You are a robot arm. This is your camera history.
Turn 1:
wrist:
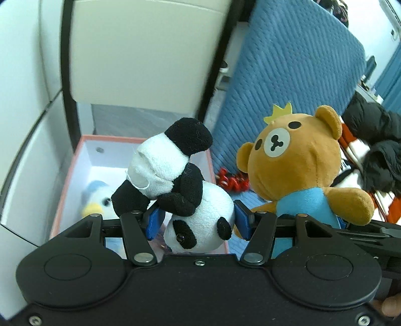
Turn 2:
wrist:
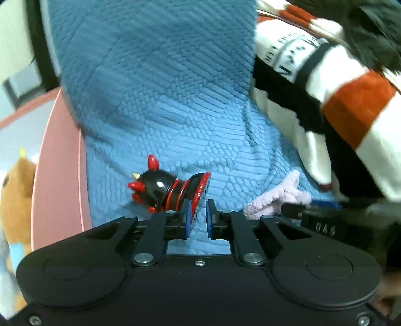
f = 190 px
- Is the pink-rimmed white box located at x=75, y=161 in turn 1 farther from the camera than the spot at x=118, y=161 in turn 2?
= Yes.
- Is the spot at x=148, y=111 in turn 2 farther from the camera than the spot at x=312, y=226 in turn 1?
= Yes.
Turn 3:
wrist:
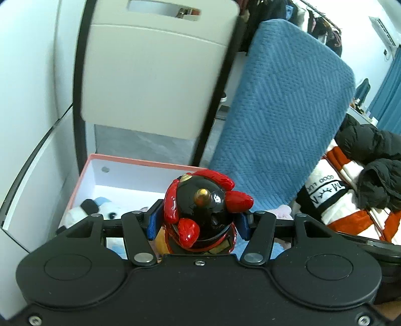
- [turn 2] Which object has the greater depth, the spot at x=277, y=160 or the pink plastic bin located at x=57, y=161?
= spot at x=277, y=160
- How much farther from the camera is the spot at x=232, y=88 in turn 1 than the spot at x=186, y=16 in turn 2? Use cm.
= 13.3
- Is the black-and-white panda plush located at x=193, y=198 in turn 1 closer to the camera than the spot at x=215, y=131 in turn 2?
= Yes.
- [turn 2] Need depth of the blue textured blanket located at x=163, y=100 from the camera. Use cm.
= 32.7
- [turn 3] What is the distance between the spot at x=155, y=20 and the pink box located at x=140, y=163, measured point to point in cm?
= 33.5
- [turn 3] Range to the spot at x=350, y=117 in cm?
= 68.9
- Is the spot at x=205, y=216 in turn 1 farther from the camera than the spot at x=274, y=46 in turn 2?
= No.
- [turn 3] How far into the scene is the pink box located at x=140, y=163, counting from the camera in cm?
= 45.3
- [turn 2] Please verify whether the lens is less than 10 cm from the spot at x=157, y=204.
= No.
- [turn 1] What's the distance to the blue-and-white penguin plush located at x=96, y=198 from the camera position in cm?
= 30.8
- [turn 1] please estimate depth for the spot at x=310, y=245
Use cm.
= 6.0
